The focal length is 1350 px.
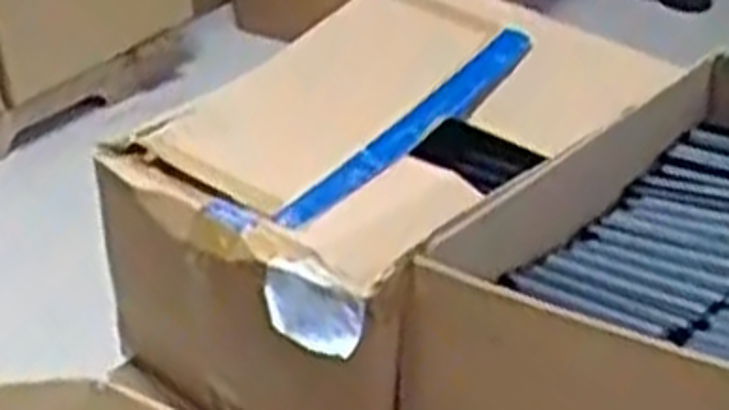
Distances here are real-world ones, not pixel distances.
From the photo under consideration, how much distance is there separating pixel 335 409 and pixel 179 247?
206 mm

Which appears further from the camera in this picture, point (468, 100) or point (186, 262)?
point (468, 100)

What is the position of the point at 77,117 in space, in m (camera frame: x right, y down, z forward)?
(-0.545, -0.166, 2.586)

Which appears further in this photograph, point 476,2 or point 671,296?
point 476,2

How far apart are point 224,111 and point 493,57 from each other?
294mm

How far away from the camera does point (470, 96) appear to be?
1.400 metres

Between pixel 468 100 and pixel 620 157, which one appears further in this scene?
pixel 468 100

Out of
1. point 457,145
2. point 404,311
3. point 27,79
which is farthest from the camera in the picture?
point 27,79

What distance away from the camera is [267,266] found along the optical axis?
113.0 cm

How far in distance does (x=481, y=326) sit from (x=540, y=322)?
2.16 inches

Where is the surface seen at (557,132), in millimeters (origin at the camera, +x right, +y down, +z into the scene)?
(221, -83, 1541)

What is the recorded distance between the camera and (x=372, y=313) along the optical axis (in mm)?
1088

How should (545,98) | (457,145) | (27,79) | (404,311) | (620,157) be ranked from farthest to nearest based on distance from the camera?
(27,79) → (545,98) → (457,145) → (620,157) → (404,311)

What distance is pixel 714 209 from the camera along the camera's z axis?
1246mm

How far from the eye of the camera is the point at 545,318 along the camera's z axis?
103.2 centimetres

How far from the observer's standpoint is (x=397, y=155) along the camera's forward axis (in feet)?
4.388

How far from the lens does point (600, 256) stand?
4.031ft

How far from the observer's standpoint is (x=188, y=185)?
4.070ft

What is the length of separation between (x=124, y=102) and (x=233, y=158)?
1256 mm

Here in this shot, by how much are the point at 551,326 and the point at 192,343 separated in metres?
0.424

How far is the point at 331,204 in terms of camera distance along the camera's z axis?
1.314 meters

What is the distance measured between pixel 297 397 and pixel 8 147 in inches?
56.28

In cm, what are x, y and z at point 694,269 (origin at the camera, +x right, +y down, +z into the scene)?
(29.2, 5.7, 118.2)
